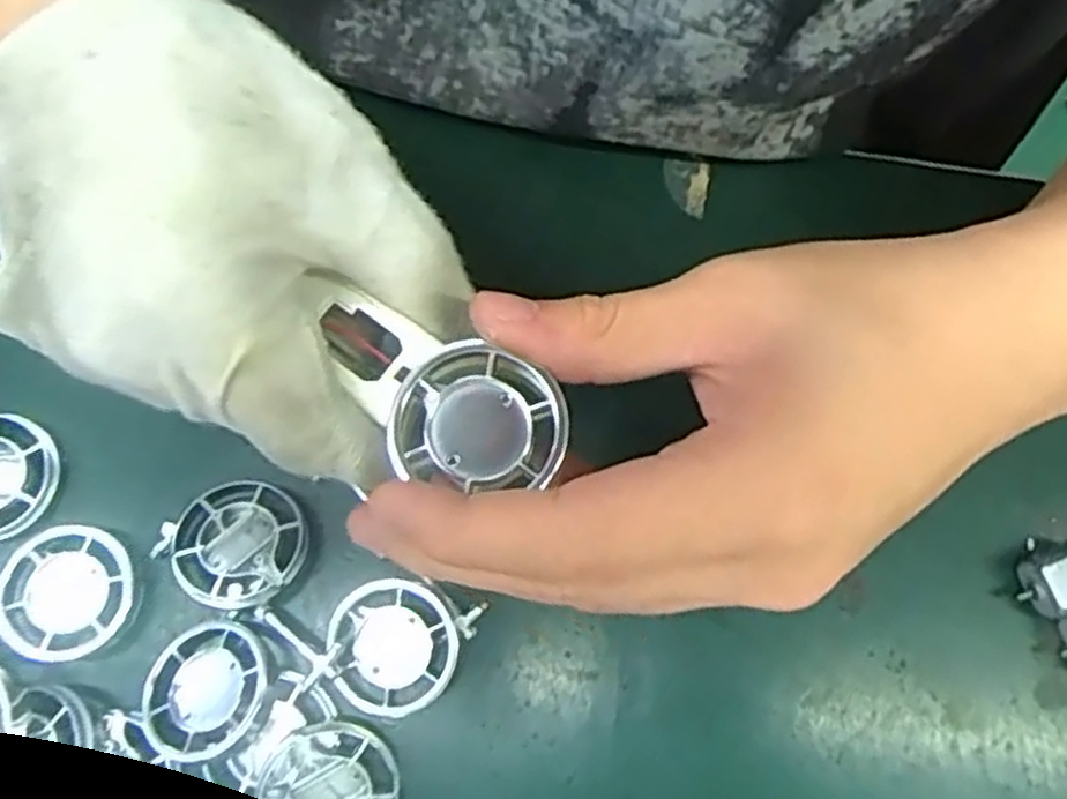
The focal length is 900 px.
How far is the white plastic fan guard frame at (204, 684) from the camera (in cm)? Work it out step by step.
Edges: (205, 622), (204, 761)
Actual size ~ 4.0 cm
Apparent size = sqrt((205 - 204)**2 + (761 - 622)**2) = 139 px
Depth = focal length * actual size / apparent size = 900 * 4.0 / 139 = 25.9 cm
